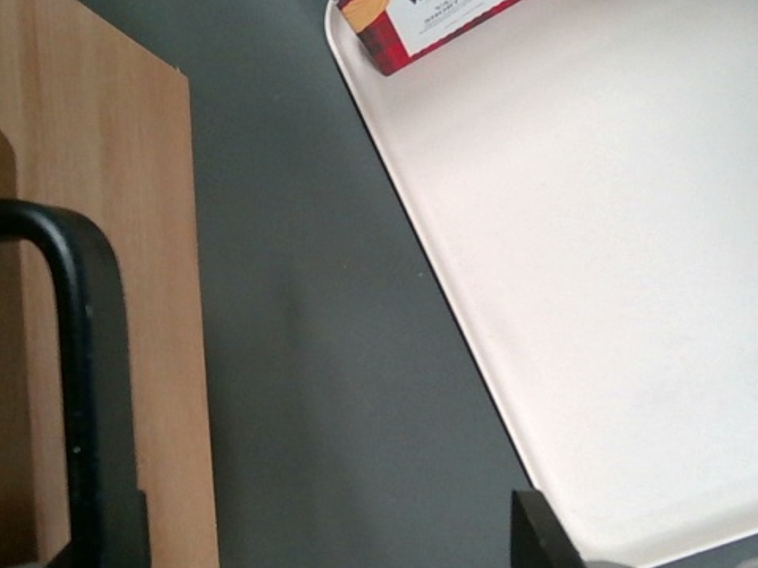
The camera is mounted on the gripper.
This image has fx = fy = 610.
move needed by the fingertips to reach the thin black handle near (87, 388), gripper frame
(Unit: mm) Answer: 40 millimetres left; 41 millimetres up; 40 millimetres back
